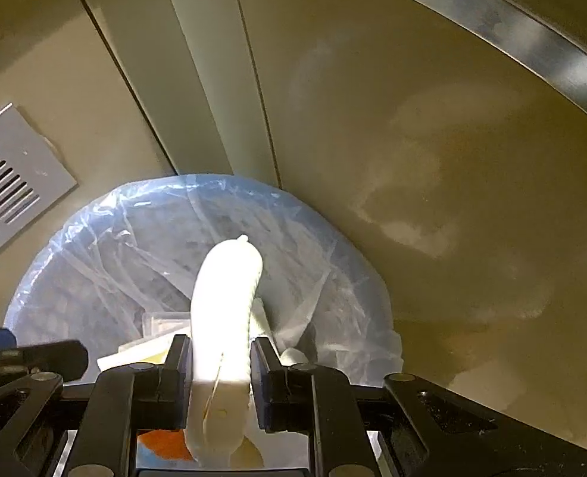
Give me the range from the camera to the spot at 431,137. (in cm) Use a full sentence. From the lens, the spot at 431,137 is about 13.1 cm away.
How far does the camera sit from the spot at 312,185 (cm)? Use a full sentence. The spot at 312,185 is at a depth of 24.5 cm.
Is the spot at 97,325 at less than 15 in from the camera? yes
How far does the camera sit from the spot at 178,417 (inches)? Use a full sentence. The distance from the camera to the spot at 178,417 is 3.5 in.
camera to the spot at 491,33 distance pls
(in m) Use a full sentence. The depth of the spot at 491,33 is 0.084 m.
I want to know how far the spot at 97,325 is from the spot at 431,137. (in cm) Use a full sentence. The distance of the spot at 97,325 from the spot at 431,137 is about 28.0 cm.
